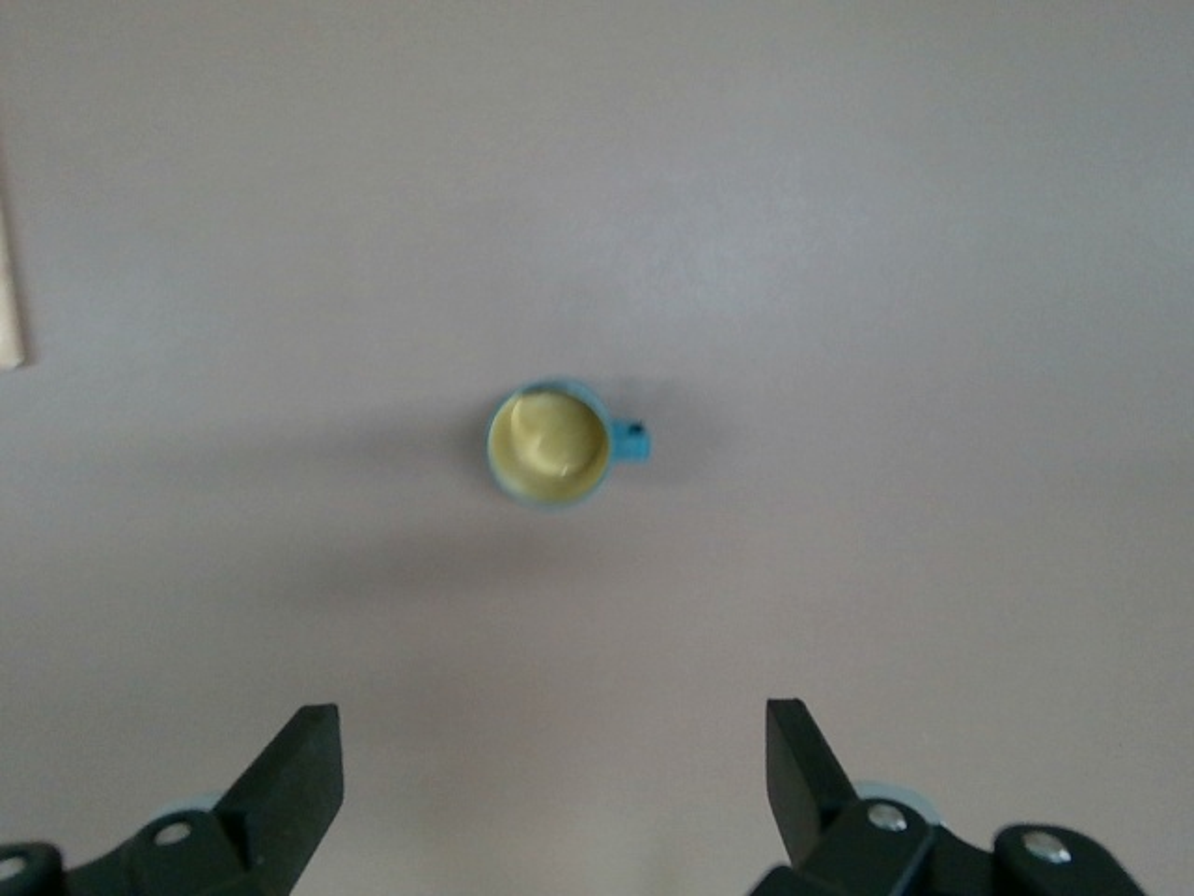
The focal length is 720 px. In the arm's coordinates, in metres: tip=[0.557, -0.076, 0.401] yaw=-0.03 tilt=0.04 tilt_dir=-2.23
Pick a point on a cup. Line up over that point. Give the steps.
Cup: pixel (553, 439)
Where the gripper would land: (593, 455)
Offset right in the image ≈ -0.031 m
Offset up in the image ≈ 0.012 m
Image right, in the arm's axes = (cos(yaw), sin(yaw)) = (cos(-0.03), sin(-0.03)) = (1.000, -0.030)
Image up, in the arm's axes = (-sin(yaw), cos(yaw)) = (0.030, 1.000)
Move = offset right × image right + offset up × image up = -0.031 × (1.000, -0.030) + 0.012 × (0.030, 1.000) = (-0.031, 0.013) m
New position = tip + move = (0.557, -0.076) + (-0.031, 0.013) = (0.526, -0.063) m
Length of the move = √((-0.031)² + 0.013²) = 0.034 m
Lined up to begin with (within 0.02 m)? 0.034 ≥ 0.02, so no
